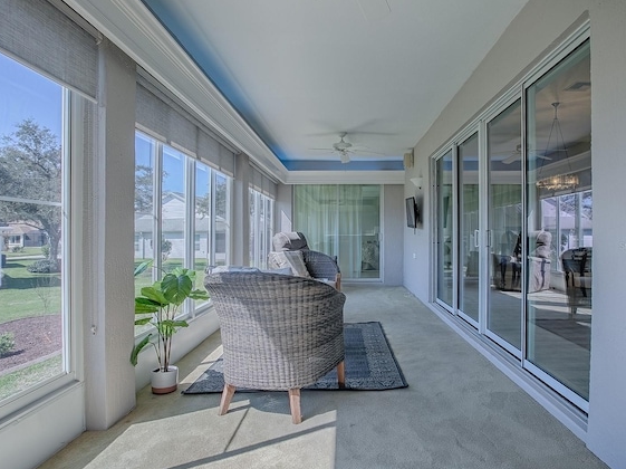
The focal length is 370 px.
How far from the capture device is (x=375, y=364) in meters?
2.98

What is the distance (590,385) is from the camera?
72.3 inches

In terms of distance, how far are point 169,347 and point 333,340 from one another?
4.11 feet

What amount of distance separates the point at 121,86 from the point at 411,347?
311cm

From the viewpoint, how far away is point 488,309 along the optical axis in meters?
3.40

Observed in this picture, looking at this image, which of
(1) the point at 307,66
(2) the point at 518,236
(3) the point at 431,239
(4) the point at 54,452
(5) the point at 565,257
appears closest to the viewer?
(4) the point at 54,452

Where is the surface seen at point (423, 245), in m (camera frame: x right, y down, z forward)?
(1.73, 0.17, 5.79)

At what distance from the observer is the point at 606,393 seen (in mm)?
1714

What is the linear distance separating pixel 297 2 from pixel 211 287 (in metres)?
1.96

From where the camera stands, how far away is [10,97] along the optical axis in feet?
5.34

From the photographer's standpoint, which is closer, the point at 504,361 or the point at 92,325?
the point at 92,325

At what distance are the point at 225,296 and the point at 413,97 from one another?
11.1ft

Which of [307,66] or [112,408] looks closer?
[112,408]

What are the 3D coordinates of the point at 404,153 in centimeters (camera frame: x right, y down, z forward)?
(171, -151, 698)

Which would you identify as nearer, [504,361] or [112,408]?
[112,408]

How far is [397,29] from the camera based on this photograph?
9.35 feet

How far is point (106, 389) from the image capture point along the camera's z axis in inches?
78.6

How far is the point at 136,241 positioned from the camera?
2.70 m

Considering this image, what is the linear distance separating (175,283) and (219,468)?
1.15 meters

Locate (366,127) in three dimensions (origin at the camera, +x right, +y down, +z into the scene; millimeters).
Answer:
(786, -1567, 5486)

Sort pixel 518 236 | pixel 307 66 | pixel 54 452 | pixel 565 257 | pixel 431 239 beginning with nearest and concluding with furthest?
pixel 54 452 < pixel 565 257 < pixel 518 236 < pixel 307 66 < pixel 431 239

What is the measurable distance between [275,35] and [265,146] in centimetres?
259

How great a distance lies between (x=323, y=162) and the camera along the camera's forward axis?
795cm
